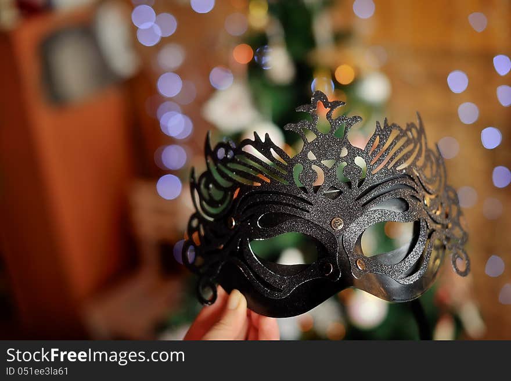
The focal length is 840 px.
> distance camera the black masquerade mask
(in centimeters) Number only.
58.4
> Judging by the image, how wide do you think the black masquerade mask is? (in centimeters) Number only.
19.0
